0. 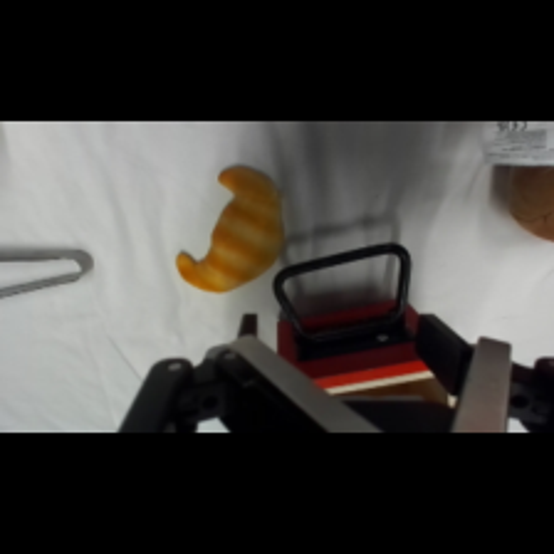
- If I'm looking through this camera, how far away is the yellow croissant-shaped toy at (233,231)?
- Maybe 22.4 centimeters.
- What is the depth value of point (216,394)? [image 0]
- The camera is 10.3 centimeters from point (216,394).
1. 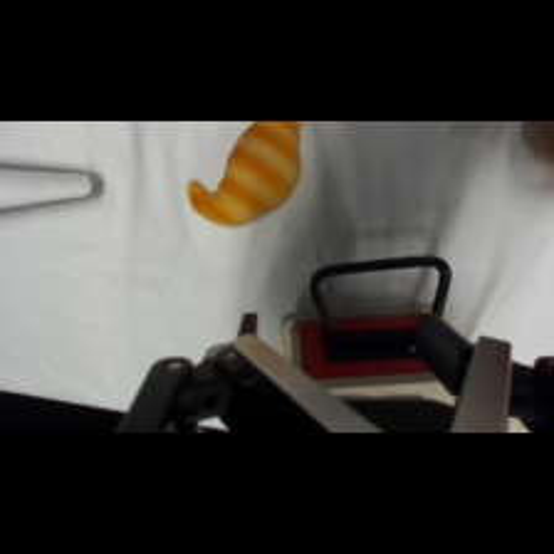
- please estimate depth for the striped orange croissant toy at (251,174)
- Around 22.0 centimeters.
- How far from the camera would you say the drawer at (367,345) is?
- About 23.7 centimeters from the camera.
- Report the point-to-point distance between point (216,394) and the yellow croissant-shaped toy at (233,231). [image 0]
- Looks like 14.3 centimeters.
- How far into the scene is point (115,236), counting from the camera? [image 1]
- Depth: 26.6 centimeters.
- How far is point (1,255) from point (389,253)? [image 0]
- My estimate is 32.4 centimeters.
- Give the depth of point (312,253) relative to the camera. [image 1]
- Approximately 26.4 centimeters.
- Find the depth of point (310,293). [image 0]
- It's roughly 27.1 centimeters from the lens.
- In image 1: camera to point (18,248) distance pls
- Point (18,248) sits about 27.3 centimeters away.
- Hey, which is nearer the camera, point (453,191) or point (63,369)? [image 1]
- The nearer one is point (453,191).
